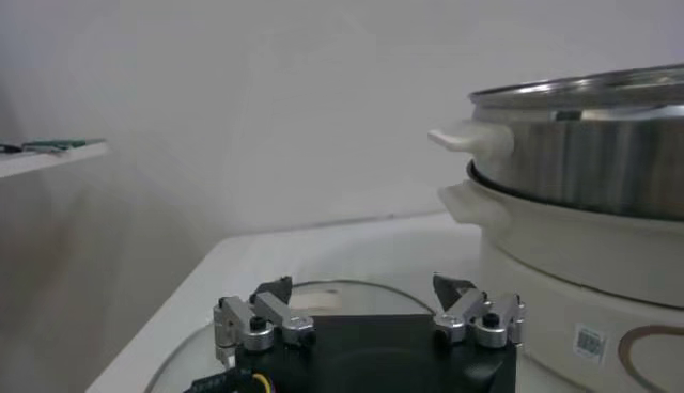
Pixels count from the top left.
Along the viewing direction, how far away is the cover at [353, 294] (centimetres)? ~43.3 centimetres
Along the viewing direction, how far away is the surface at [548, 54] (centimetres)? ~57.5 centimetres
Along the viewing direction, how far away is the surface at [76, 115] (centimetres)? ~65.7 centimetres
